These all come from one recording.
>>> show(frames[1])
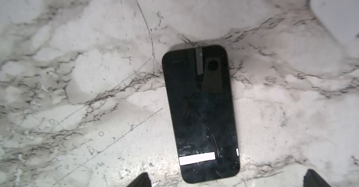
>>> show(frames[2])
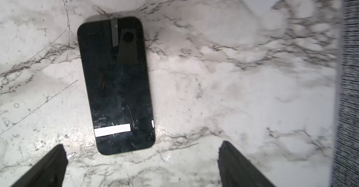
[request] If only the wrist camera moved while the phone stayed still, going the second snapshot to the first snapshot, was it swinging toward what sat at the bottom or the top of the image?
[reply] the top
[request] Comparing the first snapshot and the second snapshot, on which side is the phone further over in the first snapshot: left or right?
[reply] right
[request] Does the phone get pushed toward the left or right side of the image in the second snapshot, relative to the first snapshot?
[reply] left
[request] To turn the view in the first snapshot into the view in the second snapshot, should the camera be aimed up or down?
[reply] down
